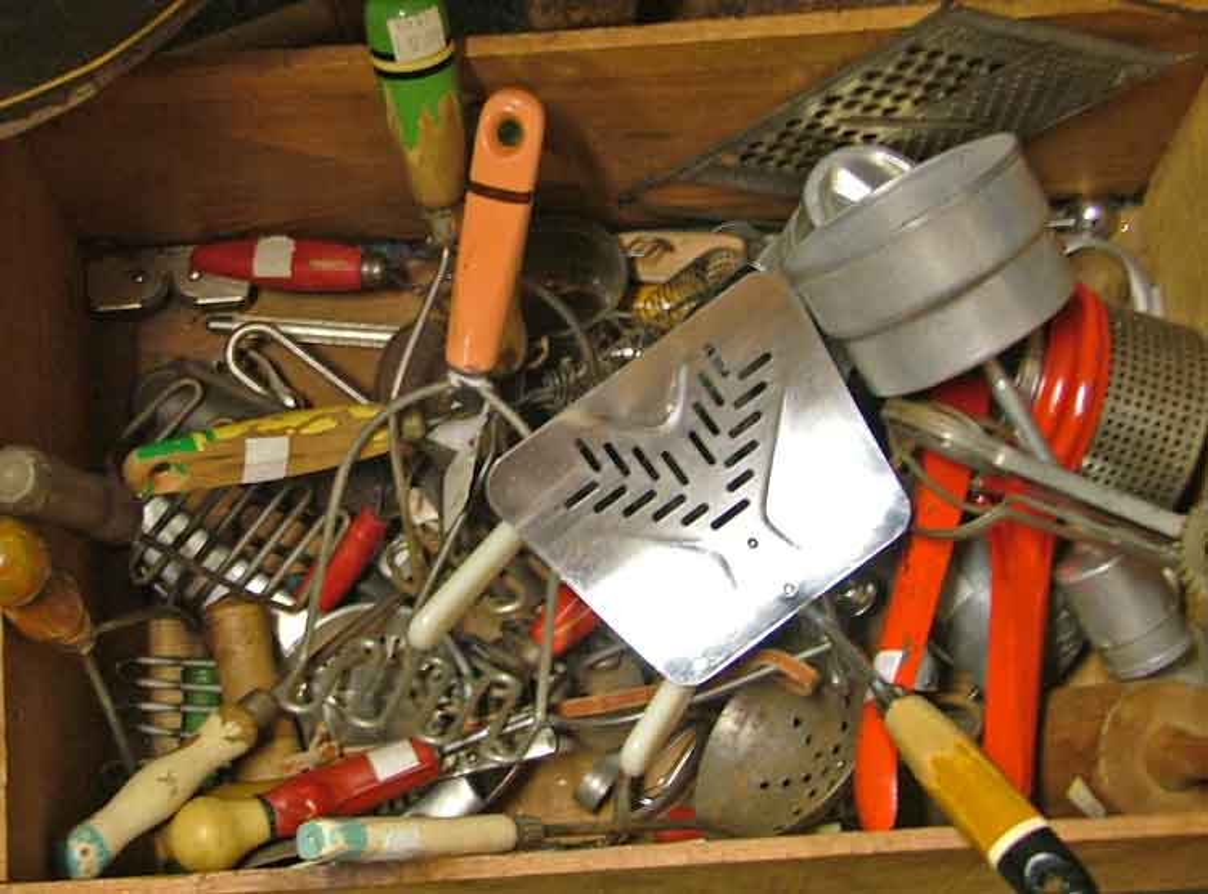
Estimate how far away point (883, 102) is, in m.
0.833
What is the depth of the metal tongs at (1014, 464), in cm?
76.4
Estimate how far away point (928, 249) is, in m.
0.748
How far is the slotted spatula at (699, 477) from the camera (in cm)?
80.8
